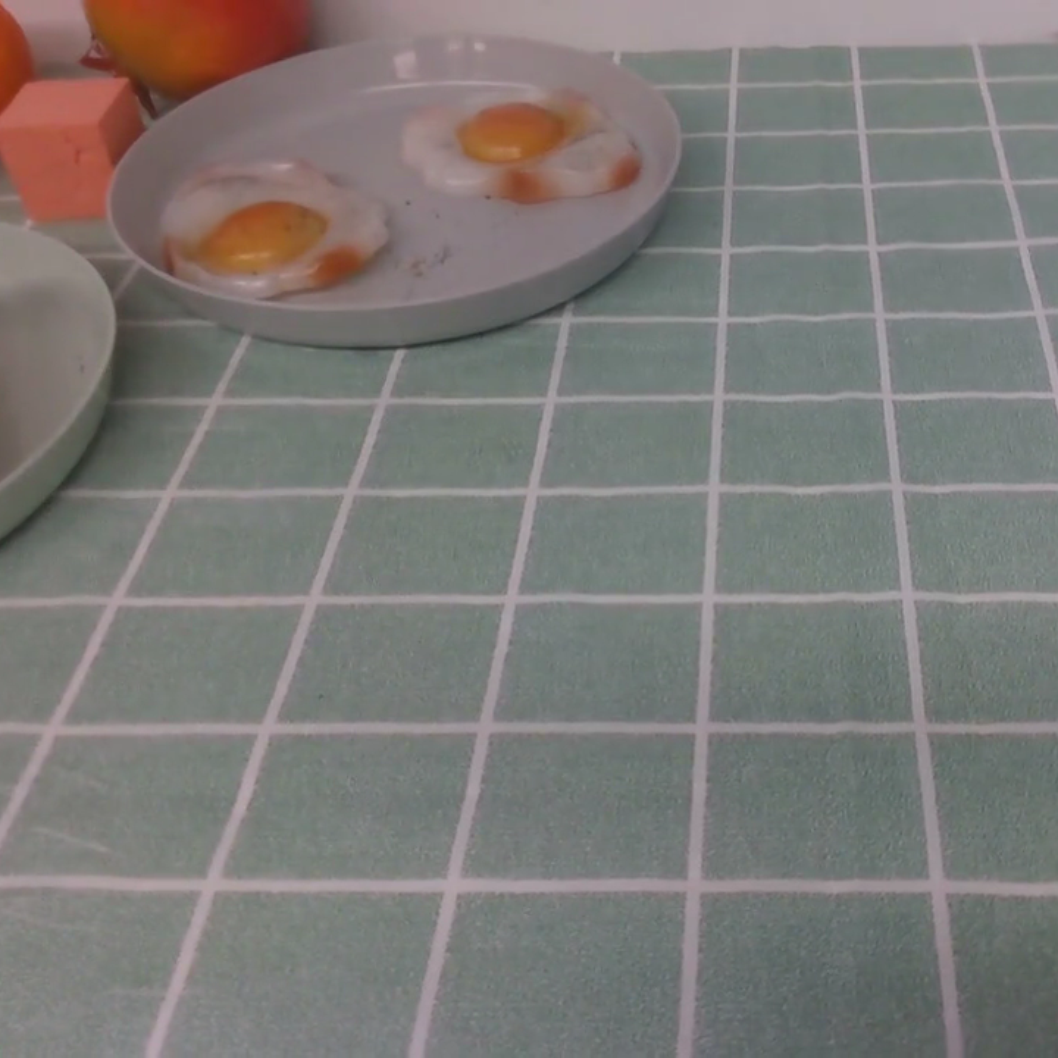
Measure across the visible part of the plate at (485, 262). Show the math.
True size ≈ 18.1 cm
Edges: (109, 214), (675, 171)
Size in pixels = √((675 − 109)² + (214 − 171)²) = 568 px
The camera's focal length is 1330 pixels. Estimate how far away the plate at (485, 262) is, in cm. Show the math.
Distance = focal length × true size / size in pixels = 1330 × 18.1 / 568 = 42.4 cm
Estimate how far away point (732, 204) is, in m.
0.45
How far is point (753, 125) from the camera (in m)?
0.49
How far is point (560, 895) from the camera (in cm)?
25.8
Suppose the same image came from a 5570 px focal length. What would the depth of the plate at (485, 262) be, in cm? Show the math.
Distance = focal length × true size / size in pixels = 5570 × 18.1 / 568 = 177.5 cm
